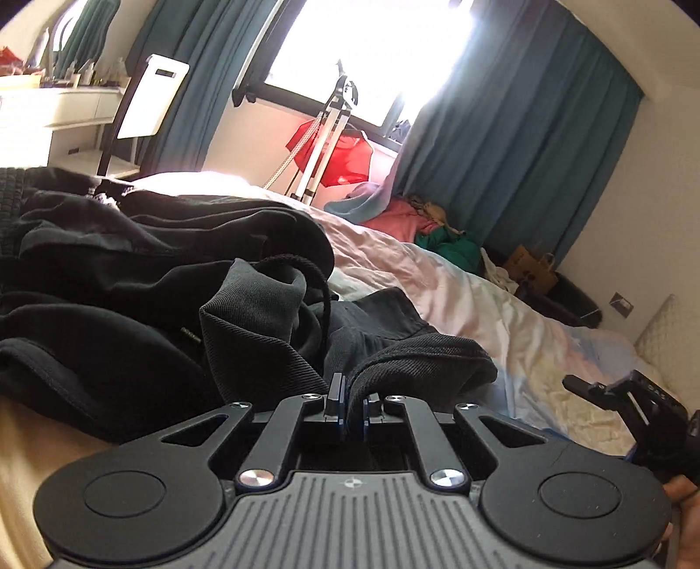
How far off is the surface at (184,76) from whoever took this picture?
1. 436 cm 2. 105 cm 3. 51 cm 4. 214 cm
2
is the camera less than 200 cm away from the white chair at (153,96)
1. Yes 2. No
1
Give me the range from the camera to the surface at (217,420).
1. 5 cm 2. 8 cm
2
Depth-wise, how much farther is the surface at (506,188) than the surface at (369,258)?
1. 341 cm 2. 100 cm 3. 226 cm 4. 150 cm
2
